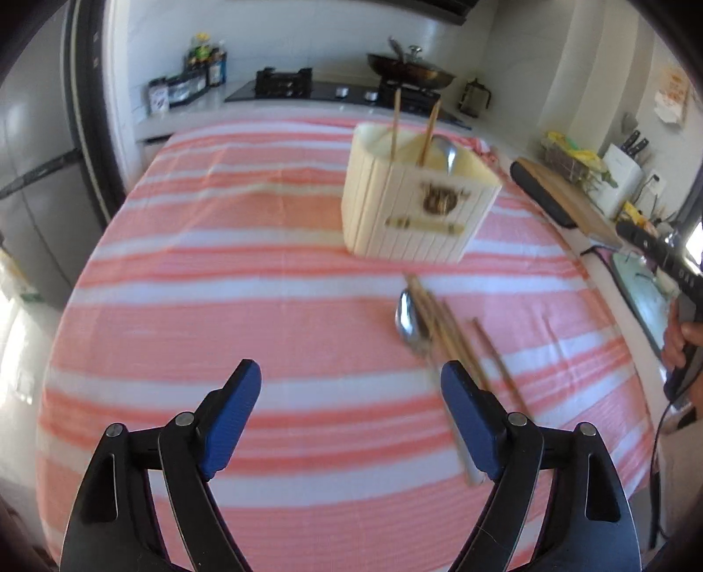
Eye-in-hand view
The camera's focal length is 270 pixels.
Q: So how far away from us is pixel 553,300 in this picture? Measure in centimeters.
A: 33.1
Q: Distance of pixel 558,201 from the lens? Measure in centimeters.
A: 45.1
Q: How far does pixel 323,146 lie from the point of view of this shot? Measure in centimeters.
A: 49.6
Q: How far do you reckon pixel 440,247 is from pixel 553,300? Measure in centimeters.
A: 21.9
Q: What's the range from the camera to pixel 409,186? Measure in centimeters.
A: 23.7
